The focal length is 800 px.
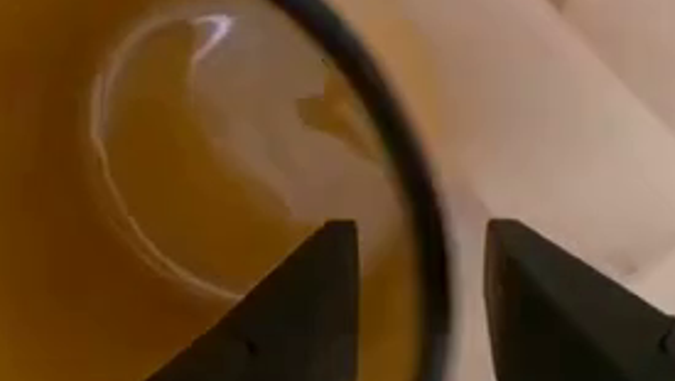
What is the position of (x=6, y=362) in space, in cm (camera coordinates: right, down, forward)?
(-6.0, 3.1, 15.0)

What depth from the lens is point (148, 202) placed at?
191 millimetres

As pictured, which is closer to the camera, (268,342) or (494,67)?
(268,342)

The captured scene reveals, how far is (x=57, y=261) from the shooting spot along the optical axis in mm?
168

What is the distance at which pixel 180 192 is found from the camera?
192 mm

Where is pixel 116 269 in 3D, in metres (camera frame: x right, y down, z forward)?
(-0.049, 0.017, 0.181)

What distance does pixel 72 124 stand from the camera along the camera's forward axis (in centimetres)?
17.7

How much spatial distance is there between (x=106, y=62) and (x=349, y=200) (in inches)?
2.48

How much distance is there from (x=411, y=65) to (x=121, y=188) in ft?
0.24

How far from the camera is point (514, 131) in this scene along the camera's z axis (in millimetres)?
192

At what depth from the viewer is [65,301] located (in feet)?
0.54

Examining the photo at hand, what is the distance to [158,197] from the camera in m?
0.19

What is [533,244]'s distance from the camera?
9.9 centimetres

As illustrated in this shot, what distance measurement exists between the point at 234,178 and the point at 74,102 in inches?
1.58

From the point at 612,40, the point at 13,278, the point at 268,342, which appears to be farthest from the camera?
the point at 612,40

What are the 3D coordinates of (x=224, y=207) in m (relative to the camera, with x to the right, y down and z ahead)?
(-0.027, 0.004, 0.194)

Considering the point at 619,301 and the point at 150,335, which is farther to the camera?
the point at 150,335

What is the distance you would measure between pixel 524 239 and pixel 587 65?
0.10 metres

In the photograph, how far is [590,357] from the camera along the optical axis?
0.242 feet

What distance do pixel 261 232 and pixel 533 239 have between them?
4.06 inches

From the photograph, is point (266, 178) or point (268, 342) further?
point (266, 178)

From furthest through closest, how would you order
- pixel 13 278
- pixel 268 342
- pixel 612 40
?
pixel 612 40 > pixel 13 278 > pixel 268 342

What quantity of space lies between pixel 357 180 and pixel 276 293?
106mm
